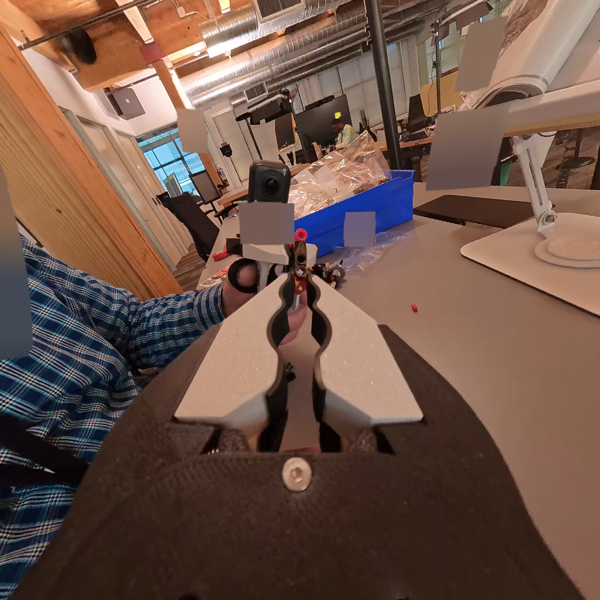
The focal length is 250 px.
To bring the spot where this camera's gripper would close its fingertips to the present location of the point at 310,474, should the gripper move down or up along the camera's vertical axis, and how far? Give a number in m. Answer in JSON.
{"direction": "down", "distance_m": 0.050}

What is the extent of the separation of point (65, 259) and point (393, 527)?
0.914m

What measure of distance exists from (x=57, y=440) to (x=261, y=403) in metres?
0.271

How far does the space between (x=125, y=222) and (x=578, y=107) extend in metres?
0.923

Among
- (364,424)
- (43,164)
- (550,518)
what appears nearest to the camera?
(364,424)

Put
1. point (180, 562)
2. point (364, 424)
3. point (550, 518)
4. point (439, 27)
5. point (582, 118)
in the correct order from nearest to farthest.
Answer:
point (180, 562) → point (364, 424) → point (550, 518) → point (582, 118) → point (439, 27)

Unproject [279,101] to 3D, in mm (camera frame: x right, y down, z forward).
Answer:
(-144, -1378, 1746)

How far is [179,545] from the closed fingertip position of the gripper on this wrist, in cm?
12.6

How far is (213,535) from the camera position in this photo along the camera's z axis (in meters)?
0.042

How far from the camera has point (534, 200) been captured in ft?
1.115

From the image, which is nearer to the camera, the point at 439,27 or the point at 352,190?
the point at 352,190

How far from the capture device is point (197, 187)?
2.640 meters

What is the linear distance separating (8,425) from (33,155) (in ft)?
2.246

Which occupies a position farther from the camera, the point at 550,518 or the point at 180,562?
the point at 550,518

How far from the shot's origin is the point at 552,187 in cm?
208.0

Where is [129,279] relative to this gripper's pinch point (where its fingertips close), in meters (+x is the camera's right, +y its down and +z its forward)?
(-0.494, -0.045, 0.575)

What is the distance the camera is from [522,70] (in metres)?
0.240

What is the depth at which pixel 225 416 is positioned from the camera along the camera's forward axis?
6.3cm

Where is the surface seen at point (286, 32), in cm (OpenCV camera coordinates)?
(-25.4, -511.8, 480.7)

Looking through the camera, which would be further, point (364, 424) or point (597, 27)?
point (597, 27)

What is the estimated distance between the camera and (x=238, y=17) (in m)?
3.502

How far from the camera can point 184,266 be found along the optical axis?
14.459ft

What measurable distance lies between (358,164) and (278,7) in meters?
4.769

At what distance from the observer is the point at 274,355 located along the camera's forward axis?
8.1 centimetres

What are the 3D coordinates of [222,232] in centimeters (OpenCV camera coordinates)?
(-41.7, -35.8, 134.6)

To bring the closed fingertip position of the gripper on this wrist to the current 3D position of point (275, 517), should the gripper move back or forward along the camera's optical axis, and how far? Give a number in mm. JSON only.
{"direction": "back", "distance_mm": 109}

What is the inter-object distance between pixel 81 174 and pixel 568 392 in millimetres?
950
